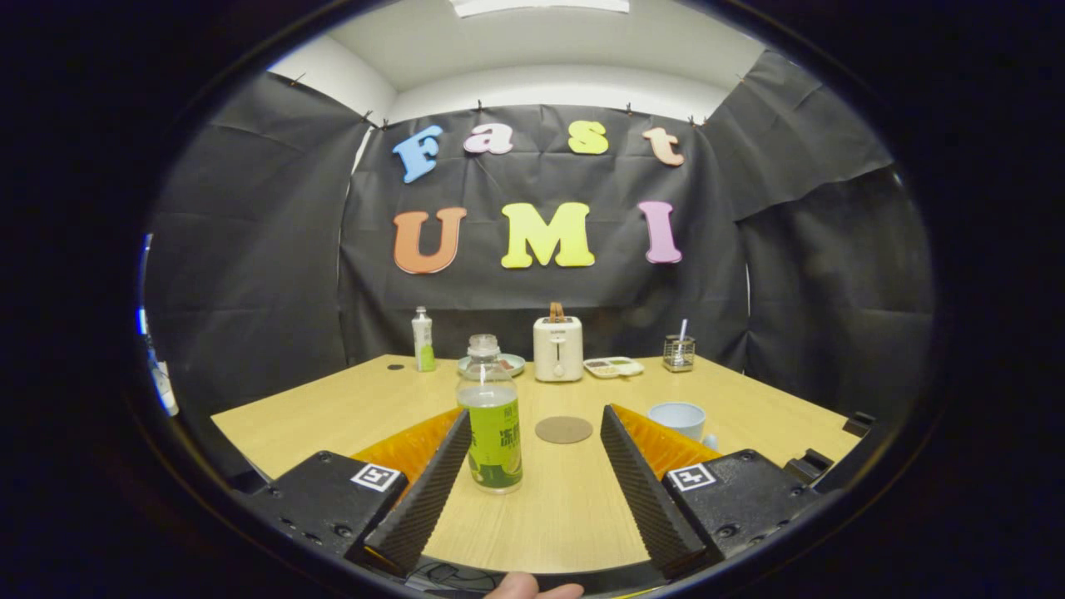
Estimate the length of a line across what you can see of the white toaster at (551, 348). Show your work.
Physical size ≈ 12.1 cm
Endpoints: (533, 348), (582, 348)
Size in pixels = 582 − 533 = 49 px
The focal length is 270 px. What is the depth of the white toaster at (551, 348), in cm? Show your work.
Distance from the camera = focal length × physical size ÷ size in pixels = 270 × 12.1 ÷ 49 = 66.7 cm
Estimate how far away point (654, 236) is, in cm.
90.8
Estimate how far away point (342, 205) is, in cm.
82.1
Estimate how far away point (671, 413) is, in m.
0.296
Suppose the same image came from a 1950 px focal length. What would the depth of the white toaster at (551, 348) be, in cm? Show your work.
Distance from the camera = focal length × physical size ÷ size in pixels = 1950 × 12.1 ÷ 49 = 481.5 cm
